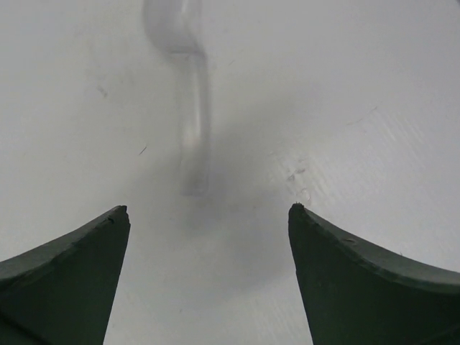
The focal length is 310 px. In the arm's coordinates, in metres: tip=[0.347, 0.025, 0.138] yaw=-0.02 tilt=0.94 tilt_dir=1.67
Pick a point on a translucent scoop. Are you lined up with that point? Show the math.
Translucent scoop: pixel (172, 16)
Where the gripper would land if it went straight down: (230, 203)
Error right in the image ≈ -0.050 m
Error up in the image ≈ 0.167 m
Image right, in the arm's axes = (cos(yaw), sin(yaw)) = (cos(-0.02), sin(-0.02)) = (1.000, -0.020)
Image up, in the arm's axes = (-sin(yaw), cos(yaw)) = (0.020, 1.000)
Move = error right * image right + error up * image up = -0.050 * (1.000, -0.020) + 0.167 * (0.020, 1.000) = (-0.047, 0.168) m
Target = tip + move = (0.347, 0.025) + (-0.047, 0.168) = (0.300, 0.193) m
Length of the move = sqrt((-0.047)^2 + 0.168^2) = 0.174 m
Lined up (within 0.02 m)? 0.174 >= 0.02, so no
